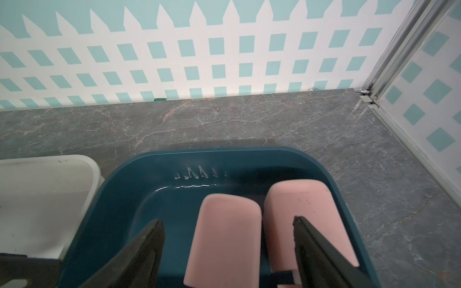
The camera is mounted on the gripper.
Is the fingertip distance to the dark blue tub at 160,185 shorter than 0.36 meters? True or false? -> true
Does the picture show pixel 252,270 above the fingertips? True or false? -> false
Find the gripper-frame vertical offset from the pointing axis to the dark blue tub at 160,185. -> down by 0.071 meters
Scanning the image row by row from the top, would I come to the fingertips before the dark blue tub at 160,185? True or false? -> false
